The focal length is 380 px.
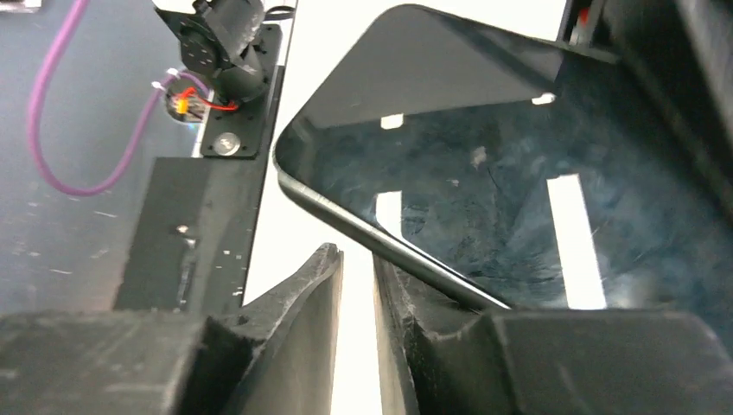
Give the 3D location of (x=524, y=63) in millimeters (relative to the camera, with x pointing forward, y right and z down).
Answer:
(99, 42, -38)

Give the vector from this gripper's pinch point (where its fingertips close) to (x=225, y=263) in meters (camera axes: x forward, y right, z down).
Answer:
(0.239, -0.141, 0.040)

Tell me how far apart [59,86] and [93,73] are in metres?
0.05

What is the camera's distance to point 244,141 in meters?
0.43

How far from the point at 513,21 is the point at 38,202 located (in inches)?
24.55

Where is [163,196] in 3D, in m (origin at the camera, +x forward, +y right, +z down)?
(0.421, -0.225, -0.012)

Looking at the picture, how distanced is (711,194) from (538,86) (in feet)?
0.14

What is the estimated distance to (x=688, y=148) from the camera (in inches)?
3.13

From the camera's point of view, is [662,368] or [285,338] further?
[285,338]

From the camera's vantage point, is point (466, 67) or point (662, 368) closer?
point (662, 368)

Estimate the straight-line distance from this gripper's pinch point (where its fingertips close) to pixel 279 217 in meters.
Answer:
0.27

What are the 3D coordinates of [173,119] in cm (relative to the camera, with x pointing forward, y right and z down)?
(46.2, -23.6, -10.8)

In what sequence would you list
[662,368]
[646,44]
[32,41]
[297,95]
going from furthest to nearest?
[32,41]
[297,95]
[646,44]
[662,368]

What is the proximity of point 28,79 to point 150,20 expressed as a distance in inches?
7.13

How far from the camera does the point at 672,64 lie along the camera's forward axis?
0.254 feet

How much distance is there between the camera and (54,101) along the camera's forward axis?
0.49m

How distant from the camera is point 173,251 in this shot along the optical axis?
39.6 cm

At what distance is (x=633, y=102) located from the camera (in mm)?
87

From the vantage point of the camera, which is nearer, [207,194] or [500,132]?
[500,132]

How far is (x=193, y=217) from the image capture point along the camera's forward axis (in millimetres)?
409

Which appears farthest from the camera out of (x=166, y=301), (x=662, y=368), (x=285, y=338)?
(x=166, y=301)

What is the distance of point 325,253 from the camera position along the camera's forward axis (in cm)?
13.1

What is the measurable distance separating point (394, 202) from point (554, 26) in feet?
1.64

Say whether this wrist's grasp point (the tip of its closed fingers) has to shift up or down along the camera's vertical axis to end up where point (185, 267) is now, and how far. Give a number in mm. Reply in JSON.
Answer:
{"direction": "down", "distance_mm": 45}

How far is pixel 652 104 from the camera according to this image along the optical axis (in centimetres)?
8.5

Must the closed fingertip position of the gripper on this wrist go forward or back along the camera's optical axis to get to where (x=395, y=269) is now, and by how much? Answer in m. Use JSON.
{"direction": "back", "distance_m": 0.038}

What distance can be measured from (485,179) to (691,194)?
41mm
